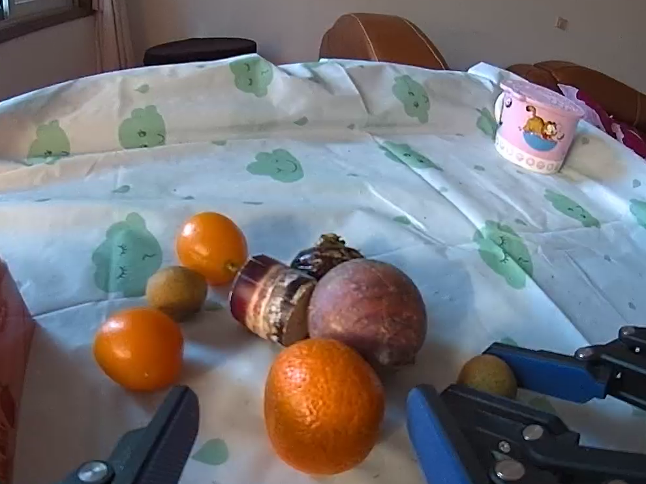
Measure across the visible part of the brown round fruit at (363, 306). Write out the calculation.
Real span ≈ 4.6 cm
Endpoints: (315, 286), (426, 332)
Span in pixels = √((426 − 315)² + (332 − 286)²) = 120 px
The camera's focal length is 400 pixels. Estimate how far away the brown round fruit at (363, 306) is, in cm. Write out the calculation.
Depth = focal length × real span ÷ span in pixels = 400 × 4.6 ÷ 120 = 15.3 cm
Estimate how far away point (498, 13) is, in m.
1.866
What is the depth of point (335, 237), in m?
0.195
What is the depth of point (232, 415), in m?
0.149
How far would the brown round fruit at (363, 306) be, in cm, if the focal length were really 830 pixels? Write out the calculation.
Depth = focal length × real span ÷ span in pixels = 830 × 4.6 ÷ 120 = 31.8 cm
